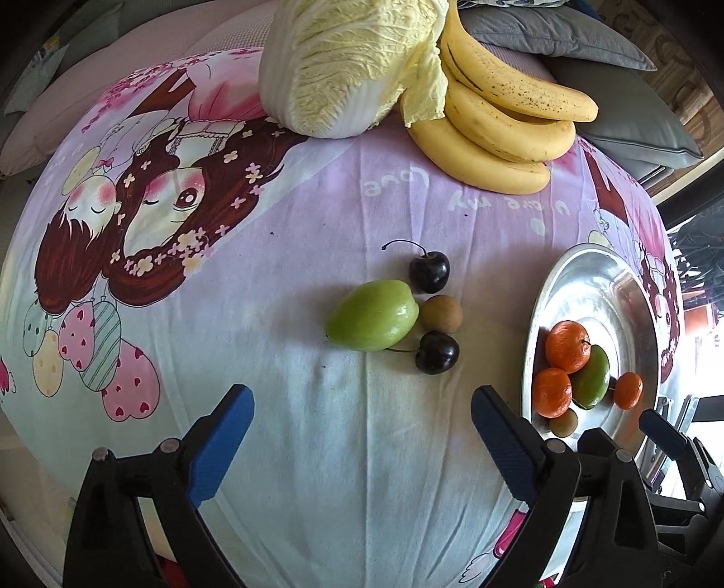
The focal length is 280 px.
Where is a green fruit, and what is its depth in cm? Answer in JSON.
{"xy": [380, 311], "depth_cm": 15.1}
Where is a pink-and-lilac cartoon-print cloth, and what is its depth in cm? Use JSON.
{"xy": [189, 241], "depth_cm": 17.4}
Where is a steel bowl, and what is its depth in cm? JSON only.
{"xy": [592, 288], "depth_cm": 20.3}
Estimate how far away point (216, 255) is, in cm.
17.4
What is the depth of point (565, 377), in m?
0.16
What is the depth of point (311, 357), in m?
0.17
